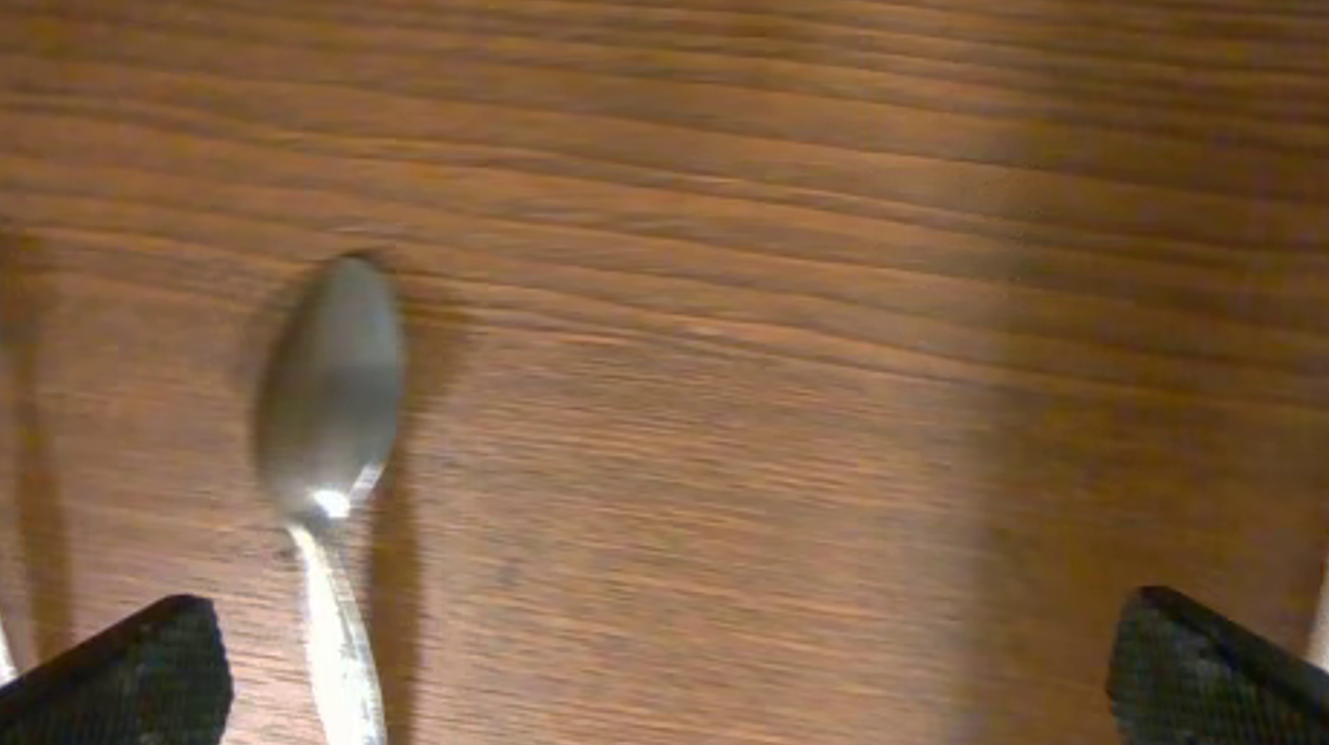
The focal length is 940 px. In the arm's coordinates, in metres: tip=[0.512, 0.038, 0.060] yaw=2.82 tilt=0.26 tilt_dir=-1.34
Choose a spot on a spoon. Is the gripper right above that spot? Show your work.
Spoon: at (336, 368)
Spot straight below the gripper: (724, 423)
Offset right in the image ≈ -0.068 m
Offset up in the image ≈ 0.007 m
Image right, in the arm's axes = (cos(yaw), sin(yaw)) = (cos(2.82), sin(2.82)) = (-0.949, 0.316)
Image up, in the arm's axes = (-sin(yaw), cos(yaw)) = (-0.316, -0.949)
Move = offset right × image right + offset up × image up = -0.068 × (-0.949, 0.316) + 0.007 × (-0.316, -0.949) = (0.062, -0.028) m
Goal = tip + move = (0.512, 0.038) + (0.062, -0.028) = (0.574, 0.010) m
Length of the move = √(0.062² + (-0.028)²) = 0.068 m
Lined up (within 0.02 m)? 0.068 ≥ 0.02, so no
